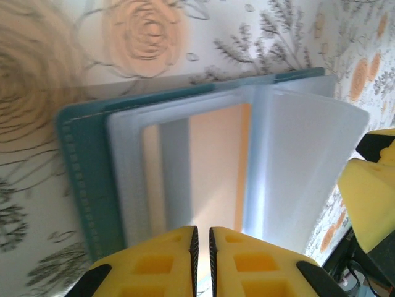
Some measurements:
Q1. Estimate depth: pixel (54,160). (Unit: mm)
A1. approx. 69 mm

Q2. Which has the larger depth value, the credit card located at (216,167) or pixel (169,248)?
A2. the credit card located at (216,167)

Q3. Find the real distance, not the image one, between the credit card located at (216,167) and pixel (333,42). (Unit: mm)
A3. approx. 129 mm

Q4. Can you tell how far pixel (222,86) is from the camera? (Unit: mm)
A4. approx. 104 mm

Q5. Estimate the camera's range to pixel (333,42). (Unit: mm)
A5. approx. 165 mm

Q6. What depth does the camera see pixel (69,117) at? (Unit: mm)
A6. approx. 67 mm

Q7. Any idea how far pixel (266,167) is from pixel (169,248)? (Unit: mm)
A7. approx. 77 mm

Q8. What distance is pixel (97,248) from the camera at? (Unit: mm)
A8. approx. 85 mm

